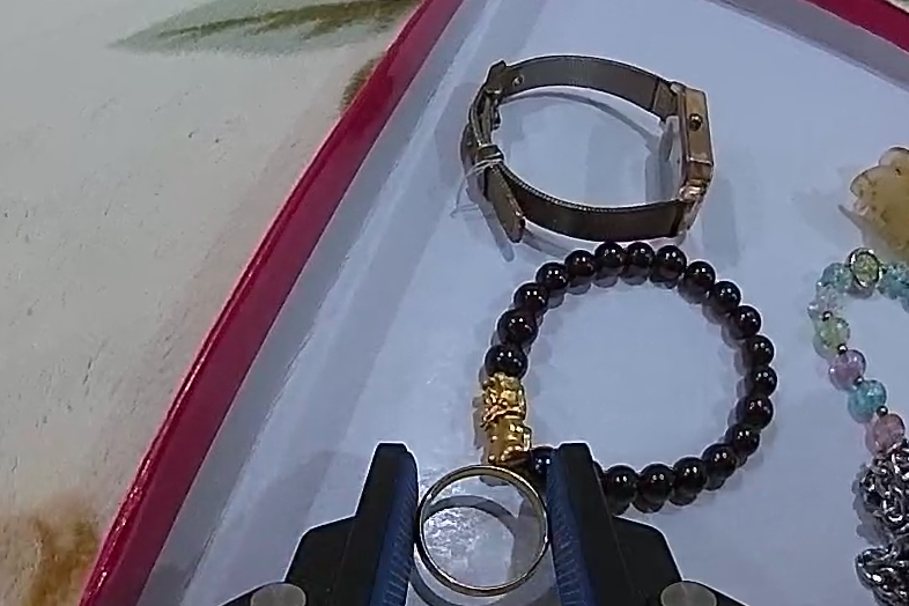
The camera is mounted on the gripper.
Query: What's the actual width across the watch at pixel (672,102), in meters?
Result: 0.059
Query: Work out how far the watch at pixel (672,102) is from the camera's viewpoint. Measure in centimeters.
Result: 17.8
